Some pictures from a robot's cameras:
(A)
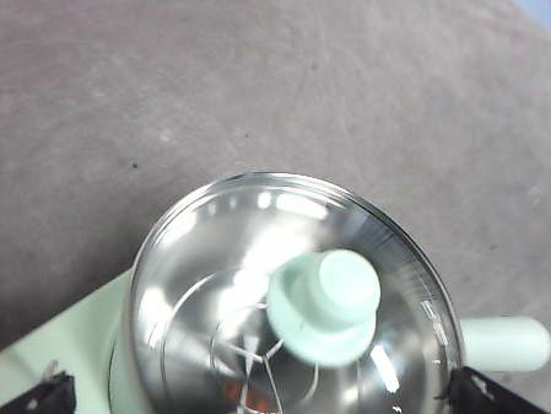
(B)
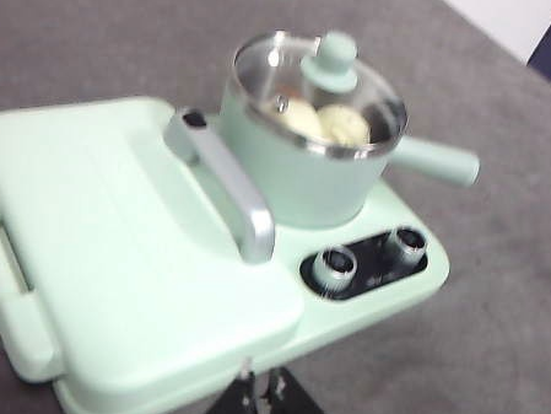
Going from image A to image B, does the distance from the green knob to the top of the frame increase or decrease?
decrease
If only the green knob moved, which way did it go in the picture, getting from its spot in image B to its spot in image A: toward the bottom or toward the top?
toward the bottom
